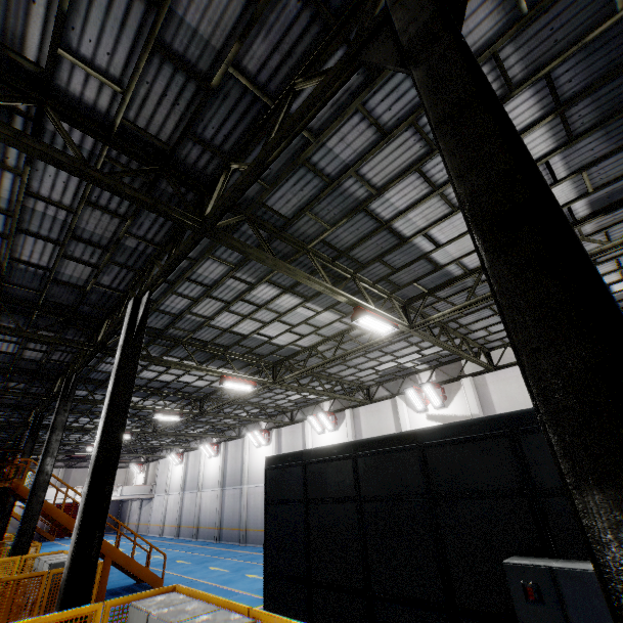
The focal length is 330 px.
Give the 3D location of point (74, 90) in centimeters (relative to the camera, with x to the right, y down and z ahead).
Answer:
(-375, -350, 524)

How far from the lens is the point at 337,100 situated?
557 cm

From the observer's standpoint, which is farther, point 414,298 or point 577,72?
point 414,298

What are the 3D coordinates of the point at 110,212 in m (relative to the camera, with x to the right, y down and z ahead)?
(-4.47, -2.21, 7.37)

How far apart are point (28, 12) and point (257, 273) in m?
6.44

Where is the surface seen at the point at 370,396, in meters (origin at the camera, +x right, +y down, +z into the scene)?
(3.81, 5.41, 20.78)

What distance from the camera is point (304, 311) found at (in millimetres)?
11972

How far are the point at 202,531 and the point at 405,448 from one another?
30.5 m

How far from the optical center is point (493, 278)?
5.86 feet

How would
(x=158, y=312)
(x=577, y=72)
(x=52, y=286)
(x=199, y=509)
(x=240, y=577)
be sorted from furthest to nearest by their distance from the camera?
(x=199, y=509) > (x=240, y=577) > (x=158, y=312) > (x=52, y=286) > (x=577, y=72)

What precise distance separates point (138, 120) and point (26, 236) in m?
4.76

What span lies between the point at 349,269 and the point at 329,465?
18.7ft

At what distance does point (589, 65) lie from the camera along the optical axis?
17.4 ft

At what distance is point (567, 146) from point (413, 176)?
296 cm

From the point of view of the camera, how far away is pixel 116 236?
26.7ft

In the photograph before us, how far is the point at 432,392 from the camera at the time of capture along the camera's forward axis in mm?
16987

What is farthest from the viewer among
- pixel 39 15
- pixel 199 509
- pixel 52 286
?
pixel 199 509

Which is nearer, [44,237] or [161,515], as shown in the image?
[44,237]

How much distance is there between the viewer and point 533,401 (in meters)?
1.50

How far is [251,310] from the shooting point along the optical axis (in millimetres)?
11701

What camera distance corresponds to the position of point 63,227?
7777 mm

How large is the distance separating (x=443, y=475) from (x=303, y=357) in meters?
9.71

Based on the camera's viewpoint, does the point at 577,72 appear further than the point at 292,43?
Yes
